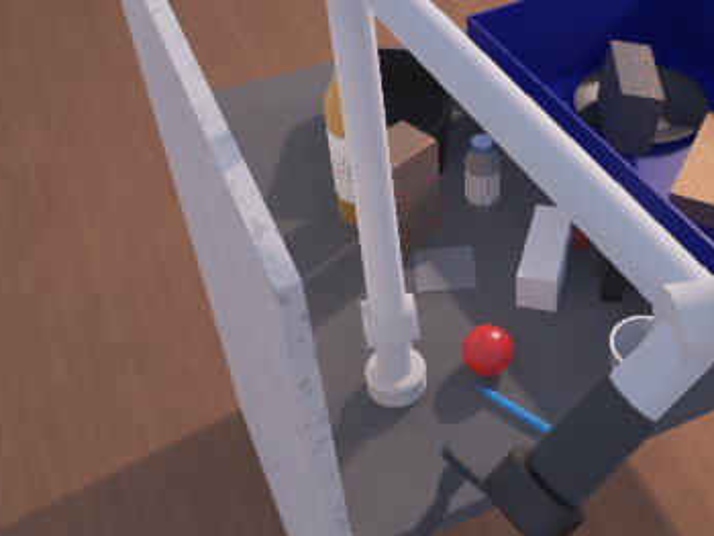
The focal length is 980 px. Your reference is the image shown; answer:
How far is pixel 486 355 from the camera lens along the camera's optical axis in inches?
44.64

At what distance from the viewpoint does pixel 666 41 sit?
1.630m

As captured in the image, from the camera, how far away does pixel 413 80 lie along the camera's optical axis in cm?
156.3

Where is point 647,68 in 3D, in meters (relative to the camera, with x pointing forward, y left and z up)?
(1.393, -0.427, 0.296)

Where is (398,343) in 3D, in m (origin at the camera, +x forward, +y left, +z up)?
(1.096, -0.049, -0.082)

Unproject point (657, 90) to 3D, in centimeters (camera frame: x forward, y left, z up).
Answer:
(134.1, -42.6, 25.3)

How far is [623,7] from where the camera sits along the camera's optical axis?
1537 mm

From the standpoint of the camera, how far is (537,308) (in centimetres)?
123.6

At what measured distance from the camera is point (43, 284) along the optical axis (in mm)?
2531

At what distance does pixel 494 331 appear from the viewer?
45.22 inches

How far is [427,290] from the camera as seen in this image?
1.277 metres

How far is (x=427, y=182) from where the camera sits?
1.285 m
